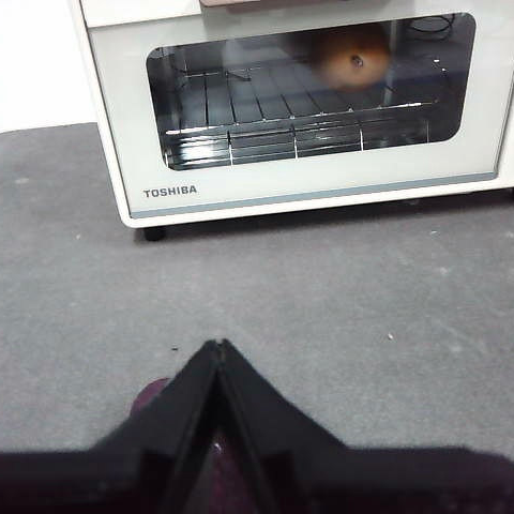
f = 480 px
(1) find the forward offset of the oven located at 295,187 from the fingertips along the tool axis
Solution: 10.8 inches
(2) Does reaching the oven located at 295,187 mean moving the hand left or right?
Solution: right
